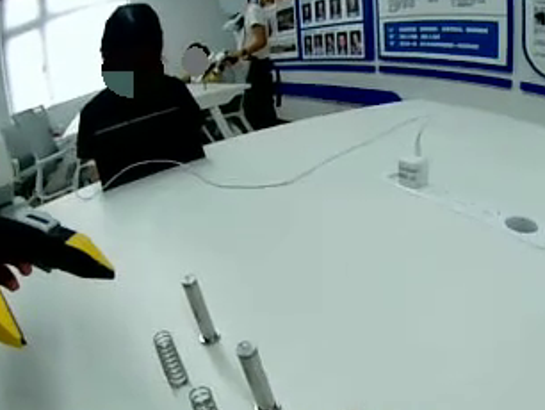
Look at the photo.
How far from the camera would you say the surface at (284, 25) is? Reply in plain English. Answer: Approximately 399.0 centimeters.
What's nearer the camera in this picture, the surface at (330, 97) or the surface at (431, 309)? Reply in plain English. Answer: the surface at (431, 309)
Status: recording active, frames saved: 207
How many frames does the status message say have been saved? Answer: 207 frames
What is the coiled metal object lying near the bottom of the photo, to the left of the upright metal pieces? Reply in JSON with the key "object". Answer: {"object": "spring"}
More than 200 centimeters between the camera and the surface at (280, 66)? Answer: yep
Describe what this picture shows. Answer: A white table holds metal pins and springs near a black and yellow gripper, with a person in dark clothes seated across from it and others in the room behind.
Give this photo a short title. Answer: Metal Pins and Springs on a White Table
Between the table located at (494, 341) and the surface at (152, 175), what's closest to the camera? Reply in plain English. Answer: The table located at (494, 341) is nearer.
